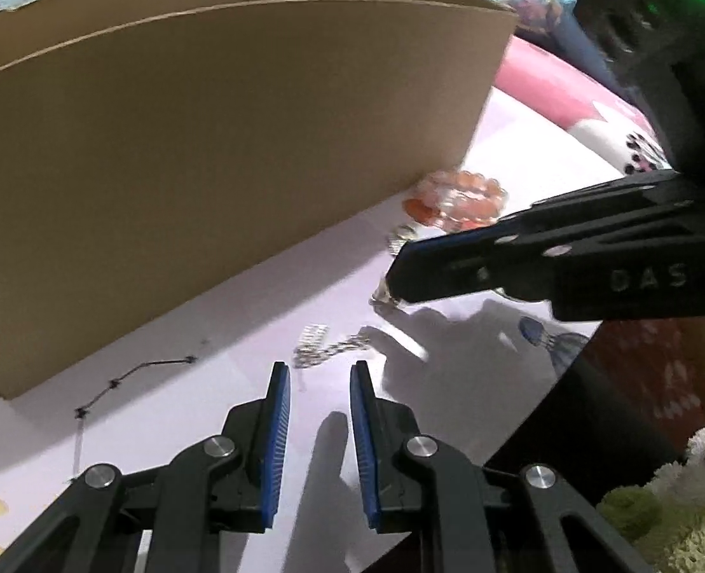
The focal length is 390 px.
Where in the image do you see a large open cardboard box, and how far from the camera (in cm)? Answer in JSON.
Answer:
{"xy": [166, 159], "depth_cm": 9.6}

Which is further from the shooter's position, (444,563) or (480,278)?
(480,278)

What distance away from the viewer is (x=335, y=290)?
16.8 cm

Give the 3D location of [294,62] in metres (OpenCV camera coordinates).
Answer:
(-0.016, -0.067, 0.102)

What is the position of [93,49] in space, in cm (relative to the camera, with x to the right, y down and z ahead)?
(-5.5, -5.1, 5.9)

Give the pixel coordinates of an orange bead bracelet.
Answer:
(457, 191)

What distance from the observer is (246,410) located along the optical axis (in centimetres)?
9.7

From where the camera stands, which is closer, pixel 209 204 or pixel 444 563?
pixel 444 563

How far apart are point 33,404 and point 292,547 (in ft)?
0.357

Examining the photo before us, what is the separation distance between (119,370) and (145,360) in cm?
1.1

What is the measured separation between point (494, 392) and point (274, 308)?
98 millimetres

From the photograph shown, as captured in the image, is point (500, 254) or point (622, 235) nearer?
point (622, 235)

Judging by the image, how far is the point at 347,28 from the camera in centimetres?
10.4

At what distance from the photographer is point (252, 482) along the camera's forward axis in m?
0.072

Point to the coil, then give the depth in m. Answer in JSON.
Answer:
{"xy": [311, 344], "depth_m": 0.150}

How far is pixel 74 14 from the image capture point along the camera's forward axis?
0.167 meters

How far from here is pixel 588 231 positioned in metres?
0.093

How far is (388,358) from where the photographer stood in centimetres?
15.3

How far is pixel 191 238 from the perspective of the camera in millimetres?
126

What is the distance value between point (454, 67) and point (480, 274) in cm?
11.0
